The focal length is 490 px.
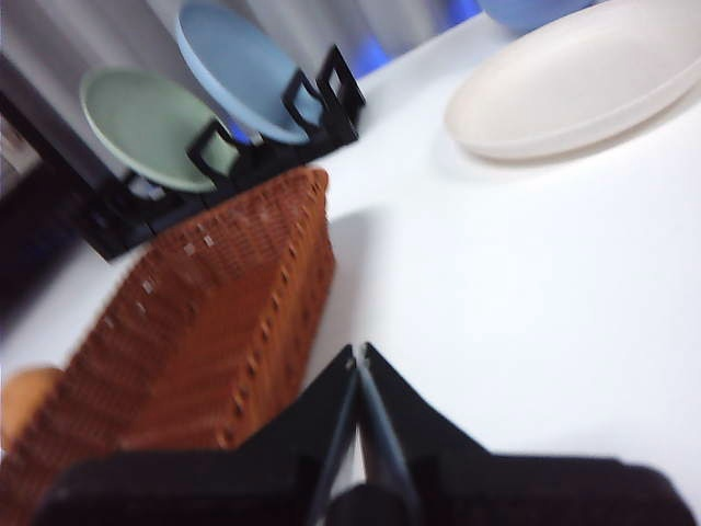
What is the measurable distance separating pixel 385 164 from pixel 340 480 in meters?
0.403

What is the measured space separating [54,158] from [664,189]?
0.895 metres

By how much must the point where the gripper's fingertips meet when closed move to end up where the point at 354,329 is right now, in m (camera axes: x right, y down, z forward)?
(-0.004, 0.014, 0.191)

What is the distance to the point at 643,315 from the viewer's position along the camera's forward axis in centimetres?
22.0

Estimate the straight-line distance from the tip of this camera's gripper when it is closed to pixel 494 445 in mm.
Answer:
116

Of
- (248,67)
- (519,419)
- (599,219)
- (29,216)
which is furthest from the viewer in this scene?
(29,216)

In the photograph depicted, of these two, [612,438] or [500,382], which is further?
[500,382]

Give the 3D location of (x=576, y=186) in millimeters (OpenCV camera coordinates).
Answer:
(134, -46, 306)

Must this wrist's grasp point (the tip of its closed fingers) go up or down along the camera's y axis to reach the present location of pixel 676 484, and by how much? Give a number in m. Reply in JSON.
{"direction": "down", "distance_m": 0.047}

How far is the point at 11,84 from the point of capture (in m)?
0.780

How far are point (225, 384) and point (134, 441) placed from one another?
70 mm

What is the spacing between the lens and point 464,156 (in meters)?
0.407

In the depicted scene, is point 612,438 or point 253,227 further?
point 253,227

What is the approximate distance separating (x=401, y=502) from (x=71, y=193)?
93.0cm

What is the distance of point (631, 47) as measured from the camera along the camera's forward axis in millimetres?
388

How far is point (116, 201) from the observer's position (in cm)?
68.1

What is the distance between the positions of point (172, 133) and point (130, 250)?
0.168 metres

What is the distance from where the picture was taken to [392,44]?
2.358ft

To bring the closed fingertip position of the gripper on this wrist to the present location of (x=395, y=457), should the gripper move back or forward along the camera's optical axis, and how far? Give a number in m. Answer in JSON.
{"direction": "back", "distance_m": 0.041}

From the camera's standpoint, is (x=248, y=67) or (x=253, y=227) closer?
(x=253, y=227)

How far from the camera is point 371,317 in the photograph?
315mm

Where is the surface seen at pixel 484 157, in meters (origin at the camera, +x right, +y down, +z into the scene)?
(0.099, -0.082, 0.390)

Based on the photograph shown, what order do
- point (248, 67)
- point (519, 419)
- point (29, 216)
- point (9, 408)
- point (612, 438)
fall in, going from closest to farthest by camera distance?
point (612, 438), point (519, 419), point (9, 408), point (248, 67), point (29, 216)

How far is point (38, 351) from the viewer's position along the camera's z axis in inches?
22.57

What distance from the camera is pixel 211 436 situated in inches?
11.52

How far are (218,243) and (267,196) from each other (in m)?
0.064

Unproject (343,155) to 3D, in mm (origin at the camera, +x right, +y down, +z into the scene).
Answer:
(-18, -118, 548)
